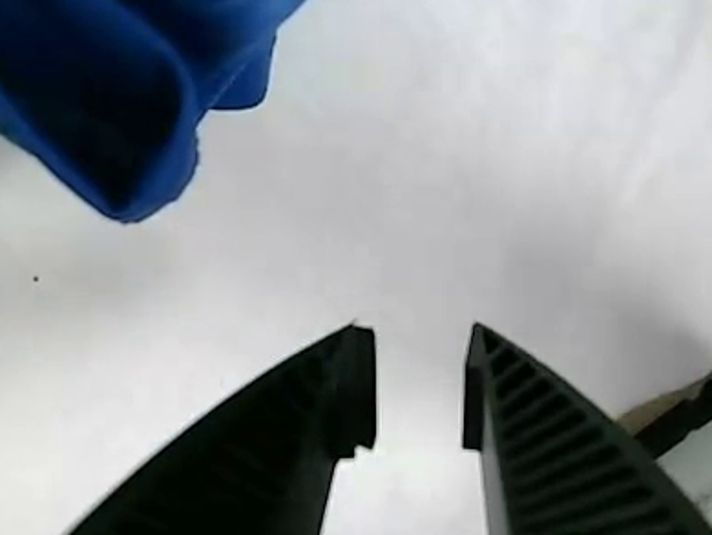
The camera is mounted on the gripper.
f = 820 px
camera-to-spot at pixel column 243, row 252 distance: 17.6cm.
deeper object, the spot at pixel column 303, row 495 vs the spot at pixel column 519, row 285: The spot at pixel column 519, row 285.
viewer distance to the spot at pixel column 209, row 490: 9.8cm.
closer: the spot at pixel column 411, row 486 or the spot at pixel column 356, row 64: The spot at pixel column 356, row 64.
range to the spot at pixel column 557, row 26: 15.5cm.
